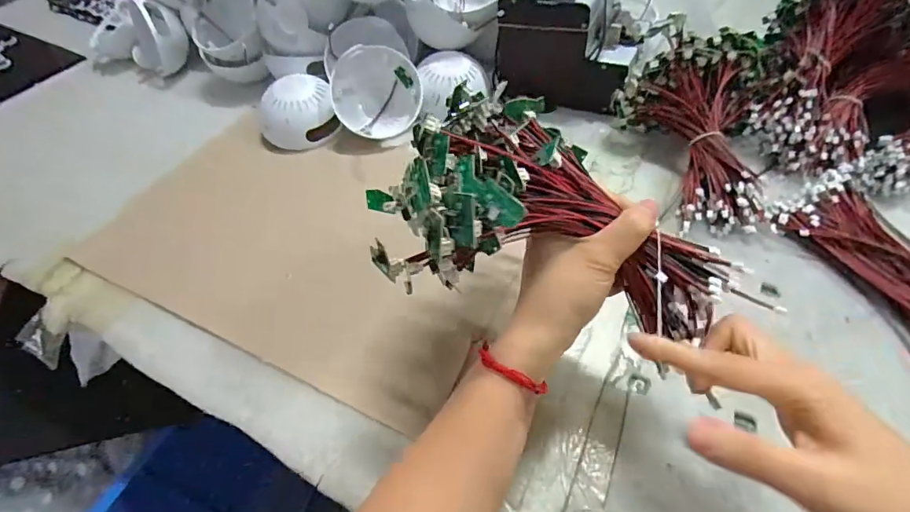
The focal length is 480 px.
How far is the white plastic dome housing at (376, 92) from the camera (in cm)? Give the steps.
Edge pixels: (377, 45), (377, 140)
Physical span ≈ 12.4 cm
Span in the image = 140 - 45 = 95 px
Distance = focal length * physical span / span in the image = 480 * 12.4 / 95 = 62.7 cm
